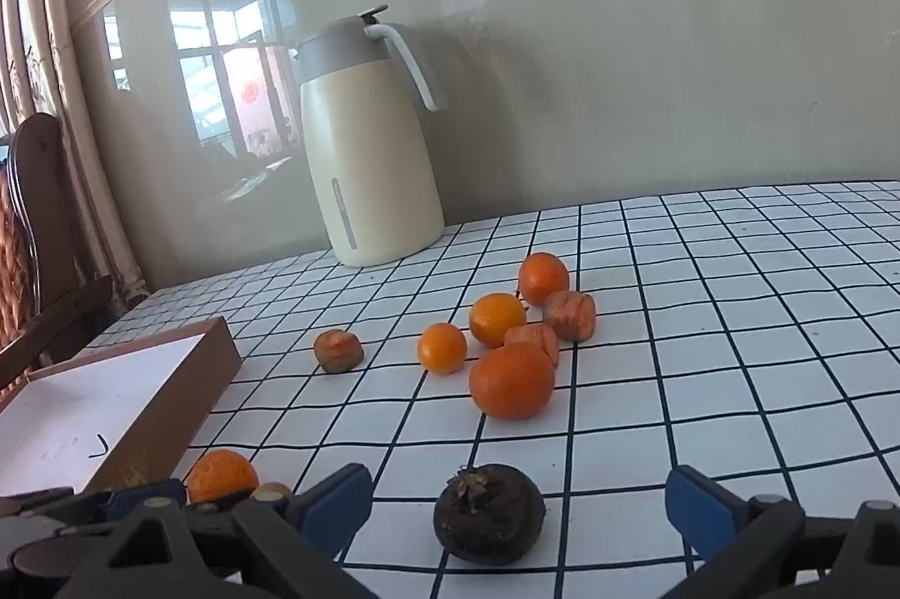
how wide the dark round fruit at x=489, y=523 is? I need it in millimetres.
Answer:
41 millimetres
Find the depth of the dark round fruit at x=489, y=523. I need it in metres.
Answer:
0.180 metres
